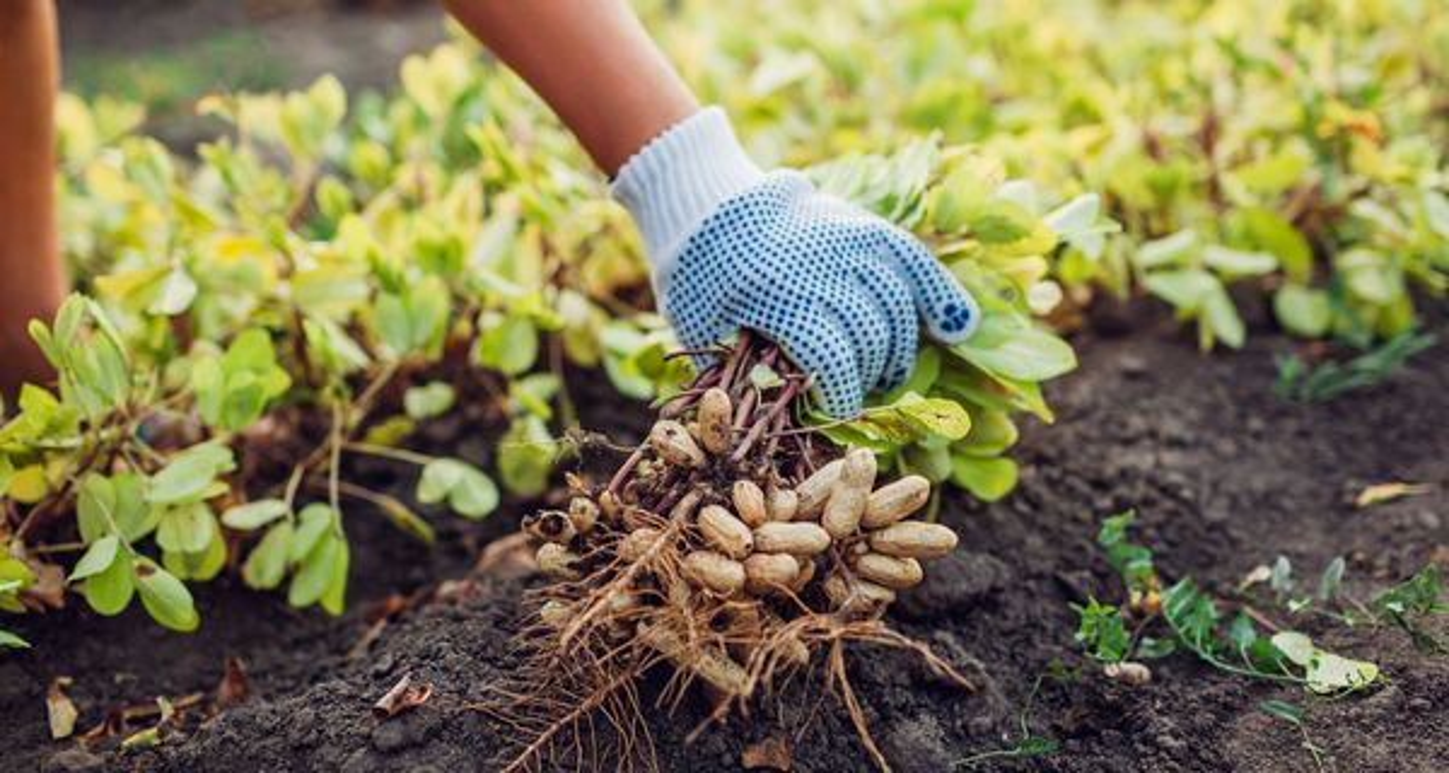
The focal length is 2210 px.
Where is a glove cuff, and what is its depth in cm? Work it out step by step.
Location: (682, 184)
Endpoints: (655, 291), (725, 117)
Size in the image = sqrt((725 - 655)**2 + (291 - 117)**2) = 188 px
True size ~ 9.4 cm
Depth = focal length * true size / size in the image = 2210 * 9.4 / 188 = 110.5 cm
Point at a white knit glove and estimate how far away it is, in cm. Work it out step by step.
Location: (783, 264)
Endpoints: (624, 167), (952, 341)
Size in the image = sqrt((952 - 624)**2 + (341 - 167)**2) = 371 px
True size ~ 18.4 cm
Depth = focal length * true size / size in the image = 2210 * 18.4 / 371 = 109.6 cm
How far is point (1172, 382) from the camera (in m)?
1.324
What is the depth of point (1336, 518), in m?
1.210
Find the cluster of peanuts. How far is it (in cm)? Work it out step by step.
Location: (761, 520)
Endpoints: (525, 520), (955, 539)
Size in the image = sqrt((955 - 525)**2 + (539 - 520)**2) = 430 px
True size ~ 18.8 cm
Depth = focal length * true size / size in the image = 2210 * 18.8 / 430 = 96.6 cm
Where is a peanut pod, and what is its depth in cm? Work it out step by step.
Location: (914, 539)
Endpoints: (870, 539), (955, 539)
Size in the image = 955 - 870 = 85 px
True size ~ 3.7 cm
Depth = focal length * true size / size in the image = 2210 * 3.7 / 85 = 96.2 cm
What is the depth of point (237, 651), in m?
1.171
